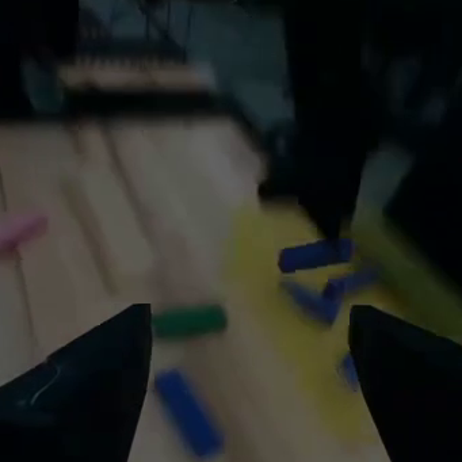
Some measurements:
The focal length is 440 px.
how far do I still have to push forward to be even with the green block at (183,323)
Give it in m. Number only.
0.270
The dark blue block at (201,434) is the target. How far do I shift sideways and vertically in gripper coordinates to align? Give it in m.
left 0.019, then down 0.202
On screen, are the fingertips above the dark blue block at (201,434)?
yes
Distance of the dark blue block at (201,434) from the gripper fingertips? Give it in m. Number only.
0.267
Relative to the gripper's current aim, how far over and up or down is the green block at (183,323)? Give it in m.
left 0.037, then down 0.160
